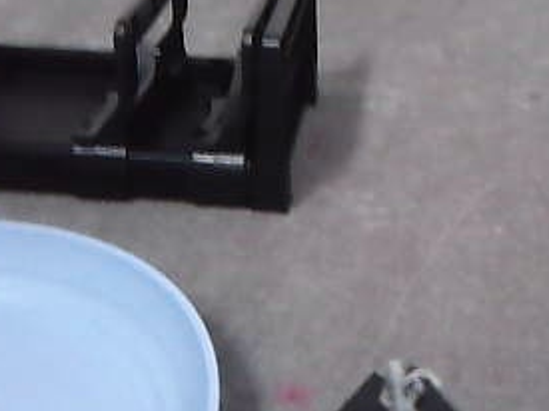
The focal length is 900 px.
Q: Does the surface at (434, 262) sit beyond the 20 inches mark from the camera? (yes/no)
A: no
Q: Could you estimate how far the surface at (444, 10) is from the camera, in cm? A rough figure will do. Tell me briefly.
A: The z-distance from the camera to the surface at (444, 10) is 59 centimeters.
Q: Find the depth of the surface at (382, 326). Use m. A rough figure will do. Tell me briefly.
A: Along the camera's viewing axis, the surface at (382, 326) is 0.33 meters out.
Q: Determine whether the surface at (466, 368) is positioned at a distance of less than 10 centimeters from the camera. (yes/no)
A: no
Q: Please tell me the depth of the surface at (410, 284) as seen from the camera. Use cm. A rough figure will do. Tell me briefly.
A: From where the picture was taken, the surface at (410, 284) is about 35 centimeters away.
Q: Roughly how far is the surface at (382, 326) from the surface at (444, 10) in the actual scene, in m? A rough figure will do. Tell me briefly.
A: Measured in 3D, the distance from the surface at (382, 326) to the surface at (444, 10) is 0.33 meters.
